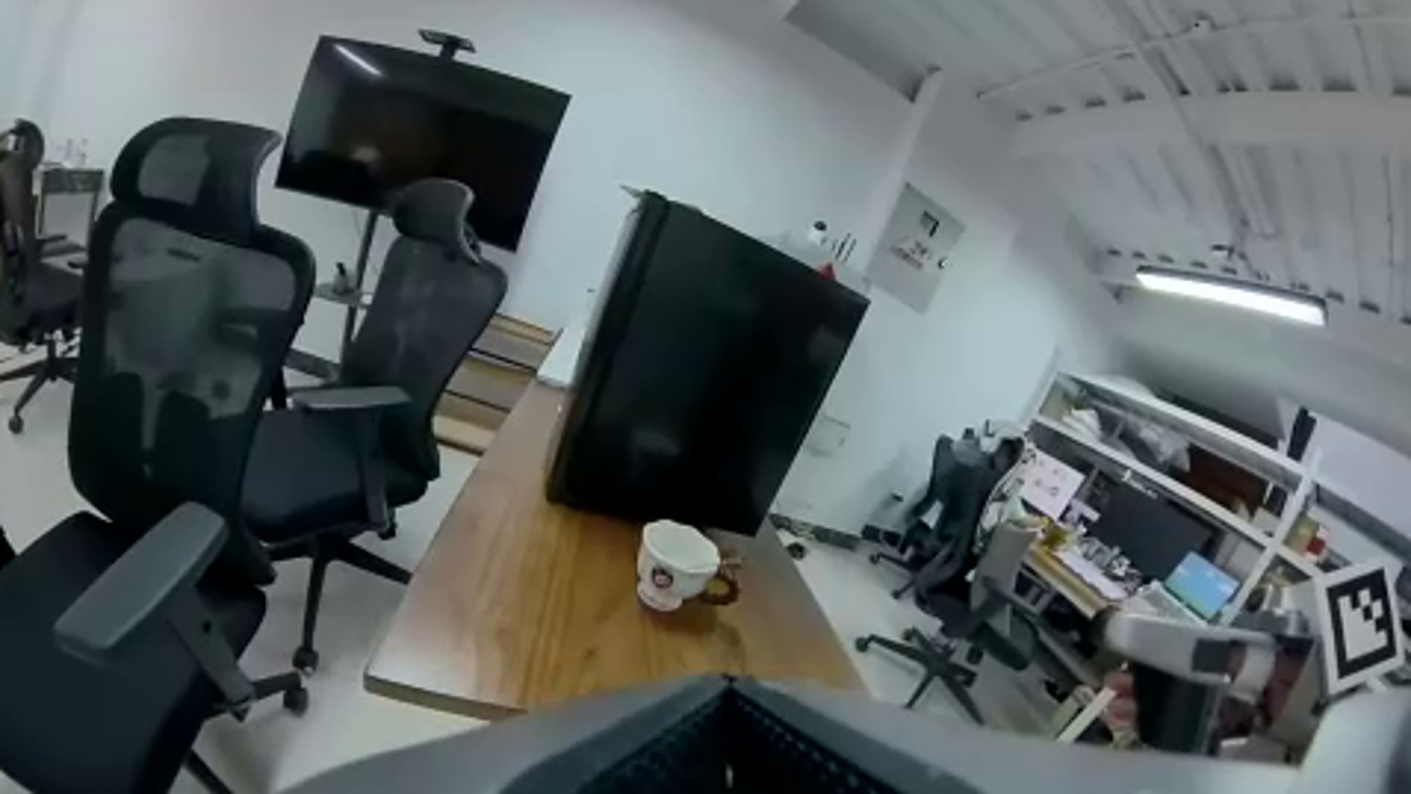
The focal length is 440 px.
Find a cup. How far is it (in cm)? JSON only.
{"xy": [662, 588], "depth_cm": 54.1}
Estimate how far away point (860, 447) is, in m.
2.64
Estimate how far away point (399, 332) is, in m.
1.02
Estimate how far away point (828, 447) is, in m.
2.57
